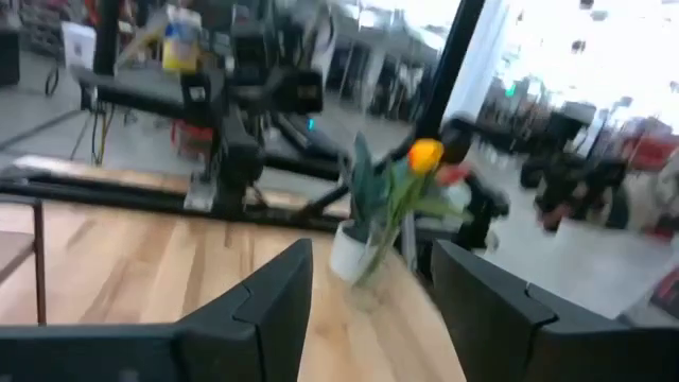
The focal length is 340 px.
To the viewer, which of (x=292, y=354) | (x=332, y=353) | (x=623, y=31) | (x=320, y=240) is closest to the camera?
(x=292, y=354)

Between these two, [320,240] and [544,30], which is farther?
[544,30]

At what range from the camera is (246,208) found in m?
0.713

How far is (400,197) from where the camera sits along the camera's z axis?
17.93 inches

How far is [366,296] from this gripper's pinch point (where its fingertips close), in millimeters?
495

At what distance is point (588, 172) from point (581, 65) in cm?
431.3

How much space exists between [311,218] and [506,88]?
4364mm

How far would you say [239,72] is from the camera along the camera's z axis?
0.463 metres

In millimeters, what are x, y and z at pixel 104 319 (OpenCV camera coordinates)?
(-279, 148, 398)

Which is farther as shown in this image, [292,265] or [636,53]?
[636,53]

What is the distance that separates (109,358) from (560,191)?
82.1 centimetres

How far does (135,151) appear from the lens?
301.9 cm

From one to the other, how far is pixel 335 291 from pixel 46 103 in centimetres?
431.9

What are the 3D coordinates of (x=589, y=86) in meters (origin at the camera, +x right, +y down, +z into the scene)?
(2.928, -1.275, 4.028)

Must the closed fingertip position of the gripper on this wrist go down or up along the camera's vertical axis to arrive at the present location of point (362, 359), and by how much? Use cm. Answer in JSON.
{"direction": "down", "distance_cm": 19.9}

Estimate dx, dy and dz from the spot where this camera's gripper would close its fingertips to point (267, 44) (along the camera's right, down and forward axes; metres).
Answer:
(-0.111, -0.223, 0.355)

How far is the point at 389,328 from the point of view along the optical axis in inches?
20.52

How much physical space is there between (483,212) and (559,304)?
842 millimetres

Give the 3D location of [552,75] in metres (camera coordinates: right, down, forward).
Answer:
(2.549, -1.435, 4.134)

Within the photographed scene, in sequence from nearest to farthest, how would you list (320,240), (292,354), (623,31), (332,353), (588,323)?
(588,323) → (292,354) → (332,353) → (320,240) → (623,31)

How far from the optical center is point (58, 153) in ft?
8.473

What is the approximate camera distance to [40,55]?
379.6 centimetres

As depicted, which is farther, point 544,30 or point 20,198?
point 544,30

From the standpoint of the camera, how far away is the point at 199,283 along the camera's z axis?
0.498 meters

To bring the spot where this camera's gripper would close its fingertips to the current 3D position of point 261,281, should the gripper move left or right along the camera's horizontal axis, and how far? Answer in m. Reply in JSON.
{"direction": "left", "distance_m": 0.028}

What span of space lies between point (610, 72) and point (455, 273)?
509.7 cm

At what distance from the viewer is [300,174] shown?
0.990 metres
